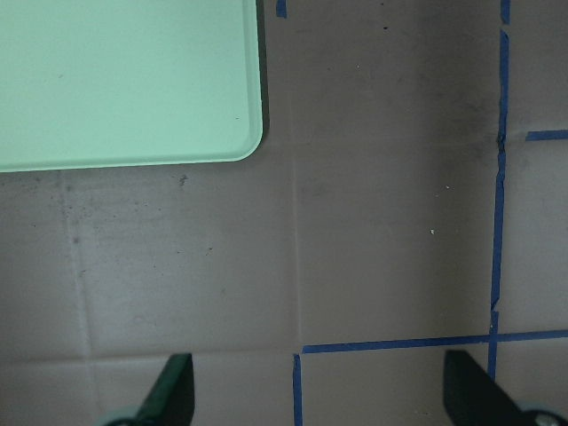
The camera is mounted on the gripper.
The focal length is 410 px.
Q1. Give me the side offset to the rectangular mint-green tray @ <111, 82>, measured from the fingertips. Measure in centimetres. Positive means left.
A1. +19.6

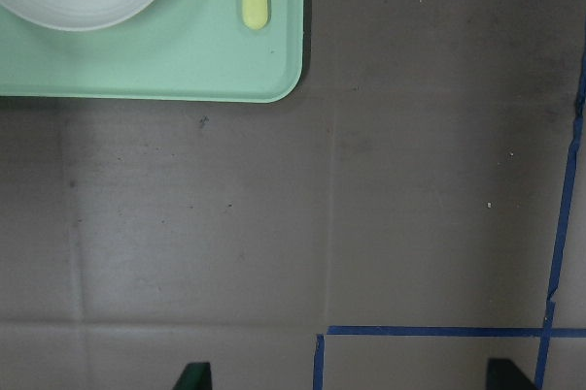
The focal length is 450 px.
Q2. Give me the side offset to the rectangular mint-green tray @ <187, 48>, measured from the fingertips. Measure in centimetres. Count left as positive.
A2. +12.6

